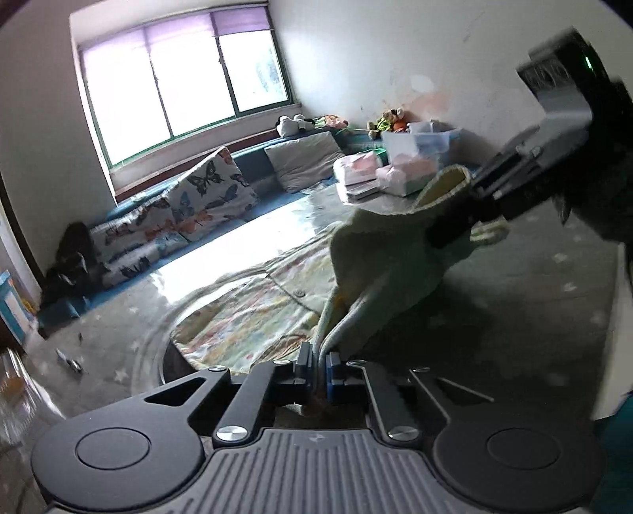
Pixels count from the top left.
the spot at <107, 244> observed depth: 151 centimetres
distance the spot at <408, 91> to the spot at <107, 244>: 235 centimetres
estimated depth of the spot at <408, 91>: 180 centimetres
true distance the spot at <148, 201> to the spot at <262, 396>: 205 centimetres
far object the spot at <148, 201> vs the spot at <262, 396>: The spot at <148, 201>
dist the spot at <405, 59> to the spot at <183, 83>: 206 centimetres
